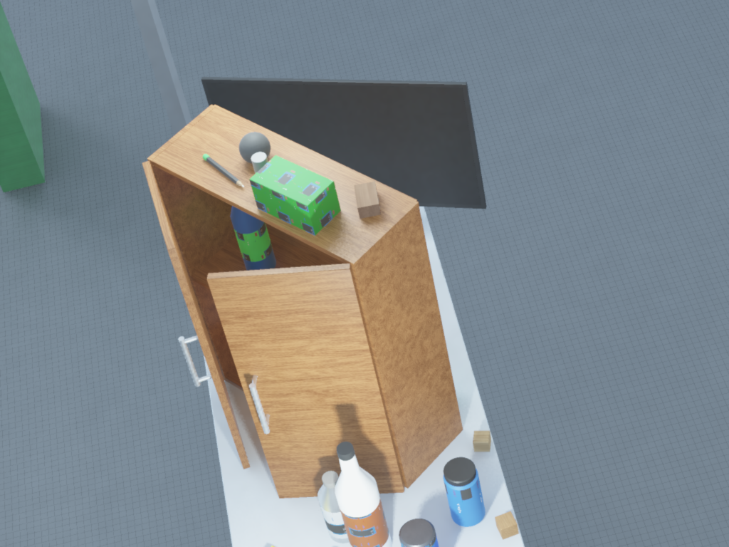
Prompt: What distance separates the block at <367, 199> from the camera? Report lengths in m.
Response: 3.0

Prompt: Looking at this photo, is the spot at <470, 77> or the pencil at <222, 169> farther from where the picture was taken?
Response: spot at <470, 77>

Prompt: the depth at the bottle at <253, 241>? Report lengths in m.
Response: 3.3

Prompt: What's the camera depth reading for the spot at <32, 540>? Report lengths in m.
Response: 4.4

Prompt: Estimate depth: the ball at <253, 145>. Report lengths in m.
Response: 3.1

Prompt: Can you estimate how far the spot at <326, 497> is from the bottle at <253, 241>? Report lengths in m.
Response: 0.5

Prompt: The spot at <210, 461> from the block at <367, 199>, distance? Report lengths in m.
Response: 1.7

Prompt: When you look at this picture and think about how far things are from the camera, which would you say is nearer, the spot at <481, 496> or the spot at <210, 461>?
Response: spot at <481, 496>

